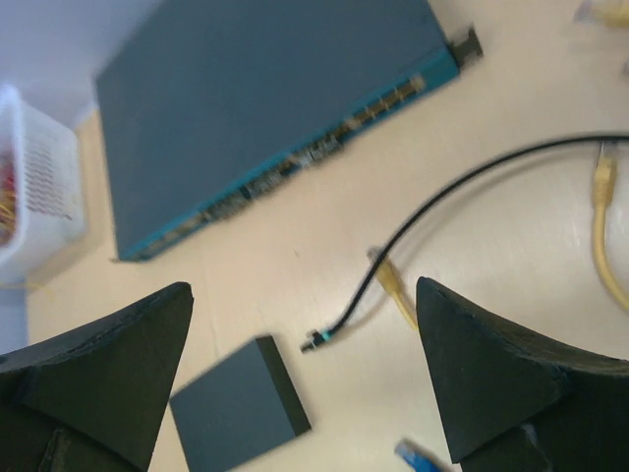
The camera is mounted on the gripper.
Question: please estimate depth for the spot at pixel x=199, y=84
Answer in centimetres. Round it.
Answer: 42 centimetres

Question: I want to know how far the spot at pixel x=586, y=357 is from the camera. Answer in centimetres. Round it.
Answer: 8 centimetres

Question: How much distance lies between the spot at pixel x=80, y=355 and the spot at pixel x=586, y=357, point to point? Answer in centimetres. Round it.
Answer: 10 centimetres

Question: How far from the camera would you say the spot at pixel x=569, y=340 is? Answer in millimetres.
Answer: 254 millimetres

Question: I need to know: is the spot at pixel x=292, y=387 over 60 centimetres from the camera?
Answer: no

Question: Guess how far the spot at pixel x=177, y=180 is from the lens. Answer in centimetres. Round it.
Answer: 43 centimetres

